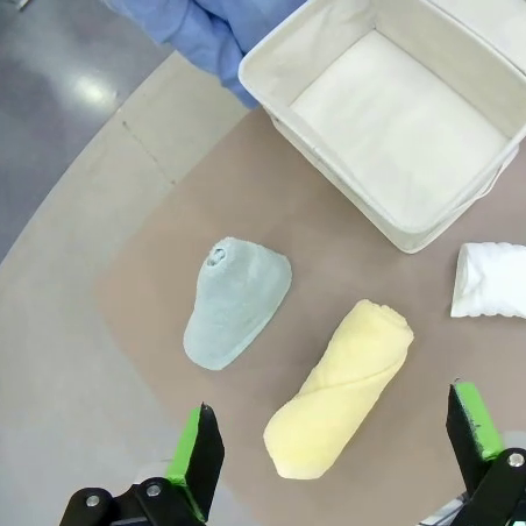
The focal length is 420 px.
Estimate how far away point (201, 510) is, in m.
0.10
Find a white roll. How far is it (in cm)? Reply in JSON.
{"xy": [506, 279], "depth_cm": 41.4}
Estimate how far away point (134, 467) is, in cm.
161.1
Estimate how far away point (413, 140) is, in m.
0.51
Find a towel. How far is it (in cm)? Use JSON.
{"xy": [305, 436], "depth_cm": 46.9}
